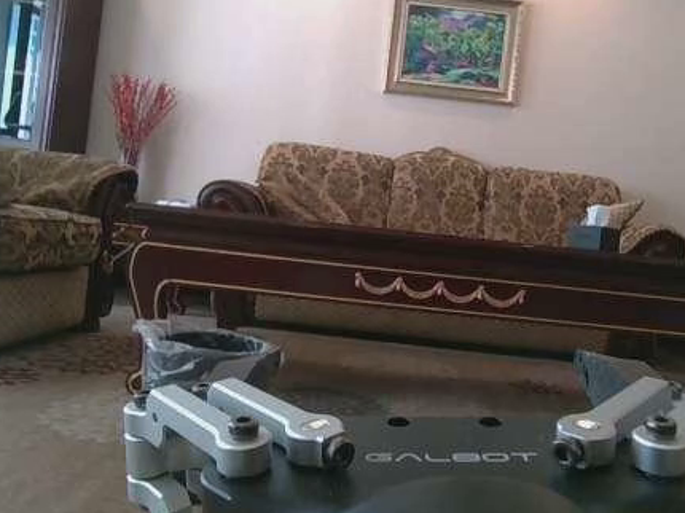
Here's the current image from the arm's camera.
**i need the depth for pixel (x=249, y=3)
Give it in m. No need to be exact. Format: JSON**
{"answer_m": 3.75}

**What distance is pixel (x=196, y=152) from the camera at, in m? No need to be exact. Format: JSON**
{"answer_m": 3.81}

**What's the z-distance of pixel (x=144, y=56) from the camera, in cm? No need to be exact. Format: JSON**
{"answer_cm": 383}

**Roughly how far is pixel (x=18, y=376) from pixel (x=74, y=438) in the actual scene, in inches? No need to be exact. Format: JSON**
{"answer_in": 21}

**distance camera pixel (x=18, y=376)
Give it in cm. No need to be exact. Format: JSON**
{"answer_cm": 179}

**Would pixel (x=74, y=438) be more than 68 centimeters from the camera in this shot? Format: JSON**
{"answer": true}

